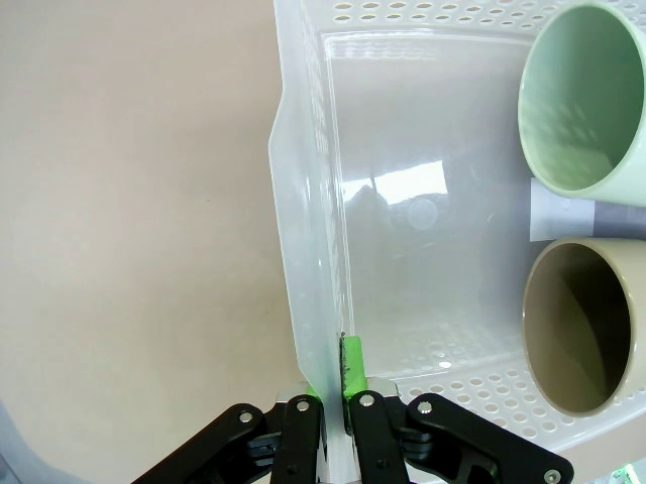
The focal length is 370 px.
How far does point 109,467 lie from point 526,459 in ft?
1.372

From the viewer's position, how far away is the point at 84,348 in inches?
10.15

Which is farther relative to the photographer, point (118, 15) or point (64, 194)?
point (64, 194)

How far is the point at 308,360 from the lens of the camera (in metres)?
0.106

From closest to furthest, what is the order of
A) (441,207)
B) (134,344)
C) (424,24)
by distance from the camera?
(424,24)
(441,207)
(134,344)

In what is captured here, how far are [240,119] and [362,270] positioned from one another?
111mm

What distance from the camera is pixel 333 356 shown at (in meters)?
0.116

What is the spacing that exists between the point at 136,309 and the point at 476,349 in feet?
0.763

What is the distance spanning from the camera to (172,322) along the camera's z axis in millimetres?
236

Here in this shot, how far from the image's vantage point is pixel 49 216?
22.9 centimetres

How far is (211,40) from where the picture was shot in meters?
0.184

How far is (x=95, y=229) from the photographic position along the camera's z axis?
226 mm

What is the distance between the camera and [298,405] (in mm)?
100

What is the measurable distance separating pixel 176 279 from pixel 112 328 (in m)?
0.080

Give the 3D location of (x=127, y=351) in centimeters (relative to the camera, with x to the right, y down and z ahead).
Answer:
(-15.2, 8.1, 25.0)

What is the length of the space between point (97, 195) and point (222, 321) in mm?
124

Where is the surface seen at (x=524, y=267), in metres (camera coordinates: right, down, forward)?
(0.122, 0.012, 0.198)

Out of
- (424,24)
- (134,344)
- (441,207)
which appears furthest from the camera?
(134,344)

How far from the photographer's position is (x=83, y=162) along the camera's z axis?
21.3 cm

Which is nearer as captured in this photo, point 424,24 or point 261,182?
point 424,24

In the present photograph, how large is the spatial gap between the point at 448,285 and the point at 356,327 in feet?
0.197

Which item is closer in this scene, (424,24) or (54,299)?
(424,24)

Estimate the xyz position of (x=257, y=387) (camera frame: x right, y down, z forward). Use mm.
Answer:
(-46, 99, 242)
